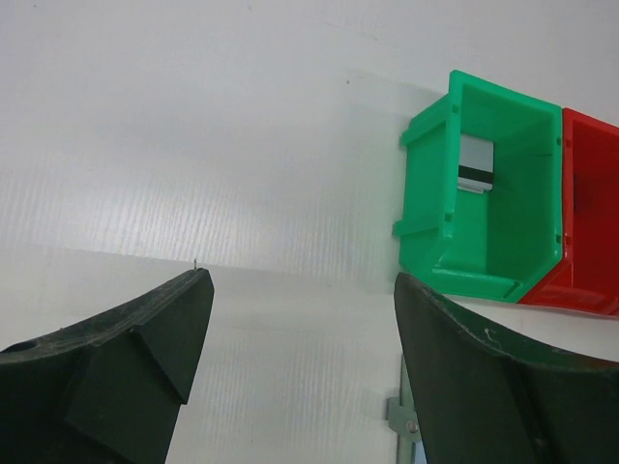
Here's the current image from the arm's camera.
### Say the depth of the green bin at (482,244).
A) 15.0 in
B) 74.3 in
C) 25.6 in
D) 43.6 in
A)

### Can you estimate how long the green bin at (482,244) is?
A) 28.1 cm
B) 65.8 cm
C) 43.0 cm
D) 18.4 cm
D)

